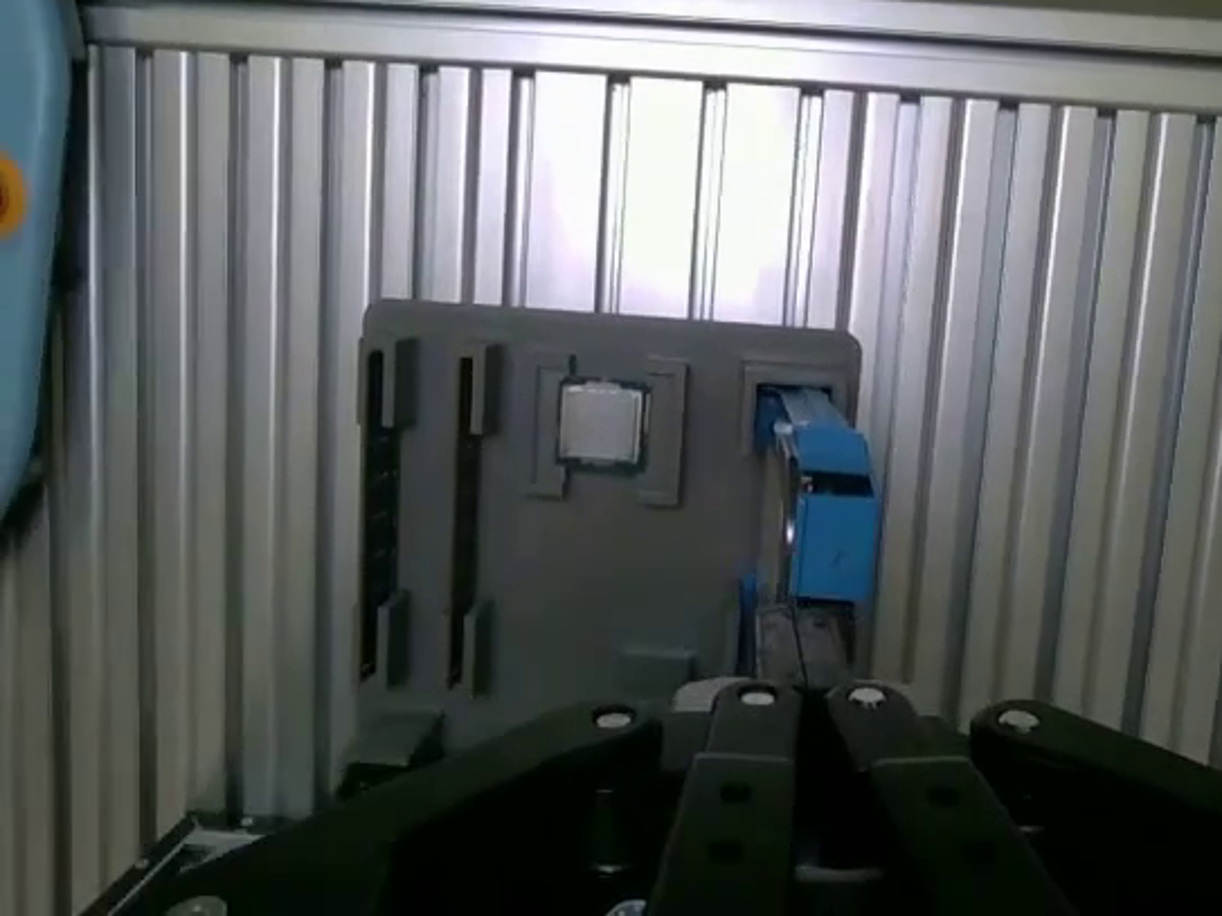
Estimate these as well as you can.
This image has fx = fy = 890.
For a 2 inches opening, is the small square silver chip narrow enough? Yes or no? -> Yes
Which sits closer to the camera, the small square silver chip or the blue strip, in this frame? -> The blue strip
